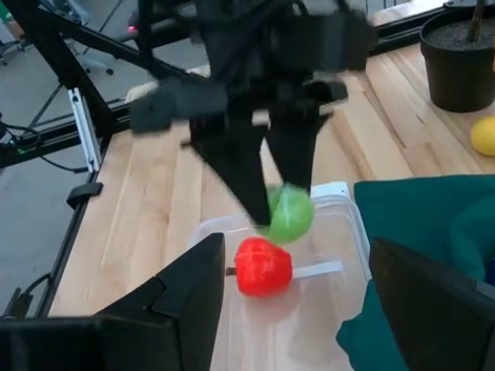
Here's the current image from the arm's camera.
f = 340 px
- With zero at the image's left edge, would a horizontal ruler reading at the red tomato near (263, 263) exceed one at the lemon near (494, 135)?
- no
- Seen from the camera, does reaching the red tomato near (263, 263) from its left put the hand between the lemon and the red tomato near (263, 263)?
- no
- If the camera had to dodge the teal cloth near (450, 215), which way should it dodge, right or left?
- left
